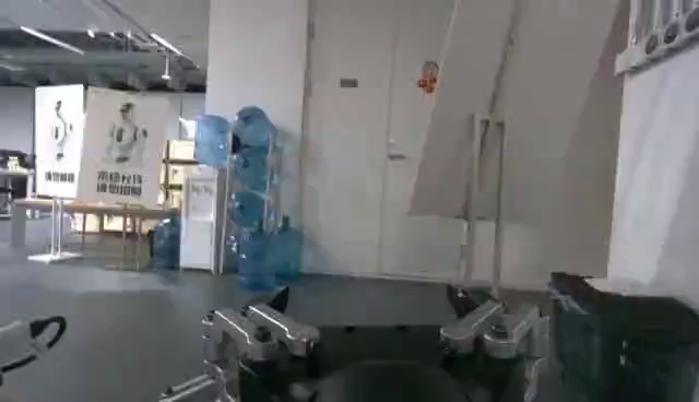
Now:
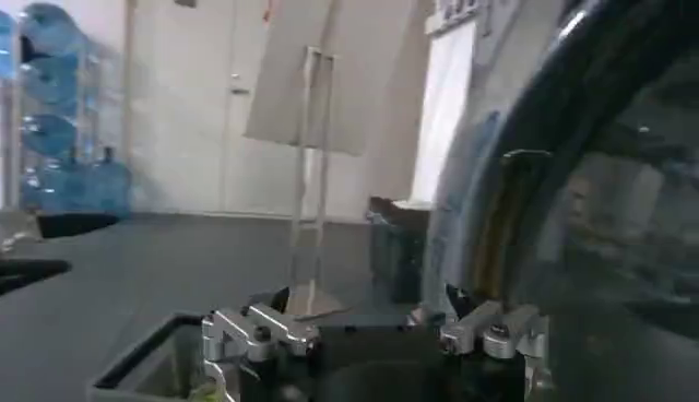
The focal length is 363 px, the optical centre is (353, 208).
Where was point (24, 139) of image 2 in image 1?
[230, 213]
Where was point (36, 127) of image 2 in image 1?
[238, 203]
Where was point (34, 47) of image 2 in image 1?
[240, 141]
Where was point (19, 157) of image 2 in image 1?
[226, 229]
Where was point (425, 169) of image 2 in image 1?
[628, 237]
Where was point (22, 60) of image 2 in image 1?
[232, 152]
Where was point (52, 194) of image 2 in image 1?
[245, 260]
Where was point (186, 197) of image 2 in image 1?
[348, 259]
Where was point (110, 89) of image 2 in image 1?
[289, 166]
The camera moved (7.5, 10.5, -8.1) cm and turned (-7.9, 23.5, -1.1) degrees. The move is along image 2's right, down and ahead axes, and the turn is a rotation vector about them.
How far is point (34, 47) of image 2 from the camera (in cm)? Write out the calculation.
In image 1: (240, 141)
Lens distortion: small
Without the rotation = (240, 141) rotated by (7.9, -23.5, 1.1) degrees = (31, 56)
Parallax in y = 56 - 47 = 9 px, too small to triangulate
Depth ~ 233.3 cm
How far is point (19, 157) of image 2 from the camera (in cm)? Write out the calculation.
In image 1: (226, 229)
Lens distortion: small
Without the rotation = (226, 229) rotated by (7.9, -23.5, 1.1) degrees = (16, 172)
Parallax in y = 172 - 157 = 15 px
Pixels from centre = 172 - 208 = -36 px
Depth = (focal length * move down - pixels from centre * move ahead) / parallax = (363 * 10.5 - (-36) * (-8.1)) / 15 = (3811.5 - 291.6) / 15 = 3519.9 / 15 = 234.7 cm
